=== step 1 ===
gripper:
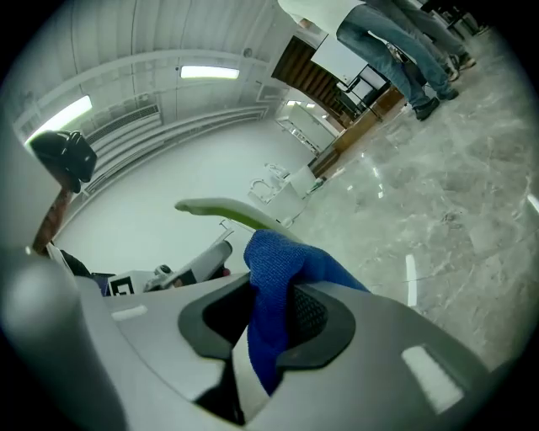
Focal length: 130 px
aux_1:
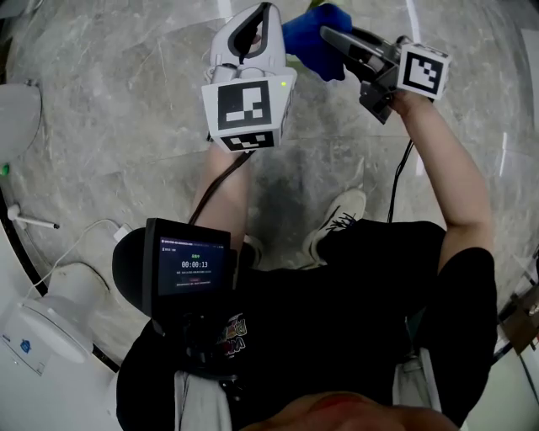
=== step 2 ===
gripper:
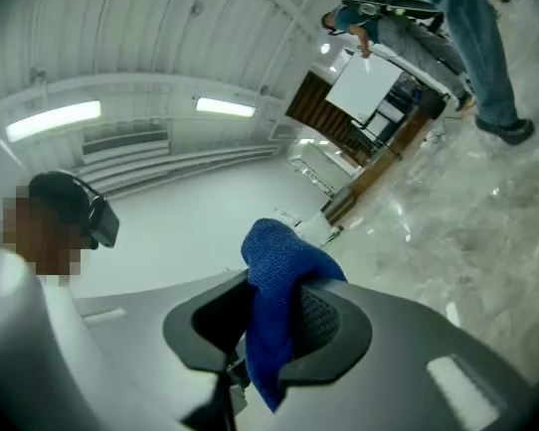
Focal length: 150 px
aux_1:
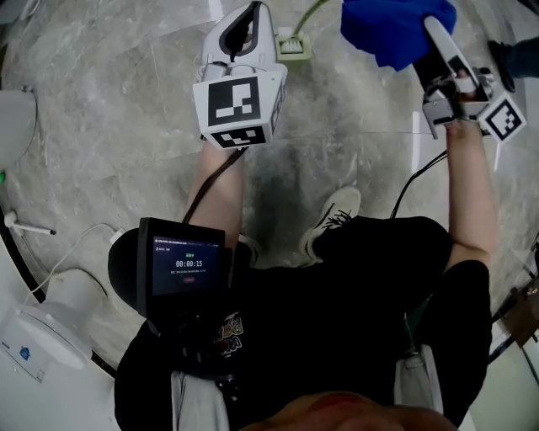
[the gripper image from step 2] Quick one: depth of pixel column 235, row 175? The camera is separated from pixel column 235, row 175 by 3.08 metres.
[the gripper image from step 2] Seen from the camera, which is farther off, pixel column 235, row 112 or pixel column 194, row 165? Of pixel column 235, row 112 and pixel column 194, row 165, the more distant from the viewpoint is pixel column 194, row 165.
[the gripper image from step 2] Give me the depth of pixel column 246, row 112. In camera coordinates, pixel column 246, row 112 has a depth of 2.26 metres.
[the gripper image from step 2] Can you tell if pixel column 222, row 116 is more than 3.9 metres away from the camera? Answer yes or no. no
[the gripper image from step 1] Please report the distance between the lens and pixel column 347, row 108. Measured from the camera, pixel column 347, row 108 is 2.93 metres away.
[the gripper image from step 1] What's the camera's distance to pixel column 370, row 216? Seen from the camera, pixel column 370, row 216 lies at a depth of 0.46 metres.
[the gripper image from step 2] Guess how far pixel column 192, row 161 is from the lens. The z-distance from the camera to pixel column 192, row 161 is 2.32 metres.
